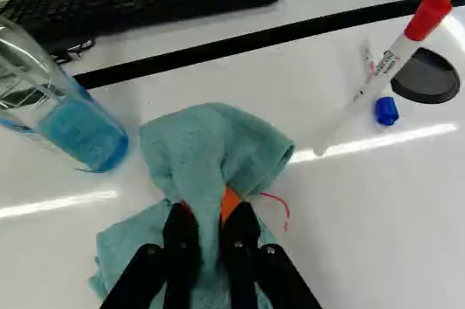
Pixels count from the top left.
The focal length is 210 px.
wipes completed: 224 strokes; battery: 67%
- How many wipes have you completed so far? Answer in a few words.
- 224 strokes
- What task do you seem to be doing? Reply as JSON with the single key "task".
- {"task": "wiping red marks off a white surface with a cloth"}
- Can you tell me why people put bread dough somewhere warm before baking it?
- Warmth helps the yeast work faster so that the dough rises.
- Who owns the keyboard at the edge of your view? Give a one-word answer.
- Unknown
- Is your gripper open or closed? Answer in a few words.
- Closed on the cloth
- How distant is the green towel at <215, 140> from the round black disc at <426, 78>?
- about 10.9 in
